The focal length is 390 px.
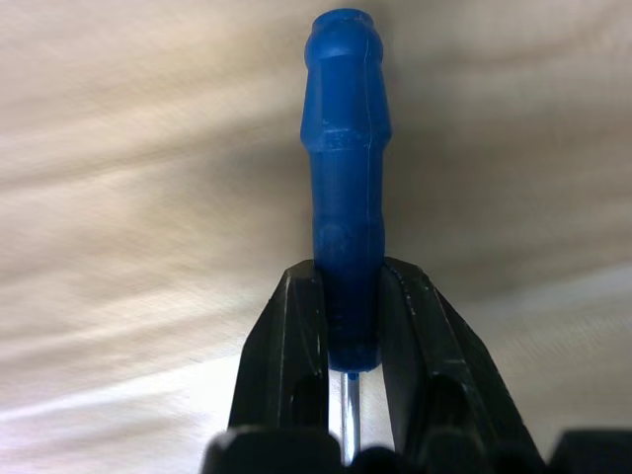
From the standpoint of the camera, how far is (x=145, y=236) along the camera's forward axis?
0.375 feet

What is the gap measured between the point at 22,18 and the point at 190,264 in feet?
0.26

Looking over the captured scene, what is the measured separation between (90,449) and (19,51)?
4.82 inches

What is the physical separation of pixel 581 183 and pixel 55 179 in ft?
0.50

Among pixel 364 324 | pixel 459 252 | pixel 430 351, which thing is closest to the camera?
pixel 430 351

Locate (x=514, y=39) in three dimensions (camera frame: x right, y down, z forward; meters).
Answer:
(0.055, -0.055, 0.105)

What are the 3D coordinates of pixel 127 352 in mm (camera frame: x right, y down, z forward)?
(-58, 35, 120)

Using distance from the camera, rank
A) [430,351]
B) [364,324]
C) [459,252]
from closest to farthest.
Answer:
[430,351], [364,324], [459,252]

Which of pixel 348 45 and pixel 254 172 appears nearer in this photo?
pixel 348 45

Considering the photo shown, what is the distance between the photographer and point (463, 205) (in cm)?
11.1

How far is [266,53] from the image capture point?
10.6 centimetres

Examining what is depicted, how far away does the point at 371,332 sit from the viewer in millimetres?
93

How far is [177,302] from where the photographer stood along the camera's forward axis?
0.12 m

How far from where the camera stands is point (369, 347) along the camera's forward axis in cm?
9.3

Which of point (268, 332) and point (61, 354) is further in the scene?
point (61, 354)

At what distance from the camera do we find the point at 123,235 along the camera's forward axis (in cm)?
11.4

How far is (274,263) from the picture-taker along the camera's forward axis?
0.378 ft

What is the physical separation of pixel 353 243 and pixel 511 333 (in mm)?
65

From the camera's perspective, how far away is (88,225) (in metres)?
0.11

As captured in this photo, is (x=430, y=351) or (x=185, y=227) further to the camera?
(x=185, y=227)

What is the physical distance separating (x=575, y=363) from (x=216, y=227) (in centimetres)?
11.7

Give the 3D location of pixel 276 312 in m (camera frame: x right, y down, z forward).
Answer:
(-0.007, 0.014, 0.075)

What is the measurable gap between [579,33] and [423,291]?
0.09 meters
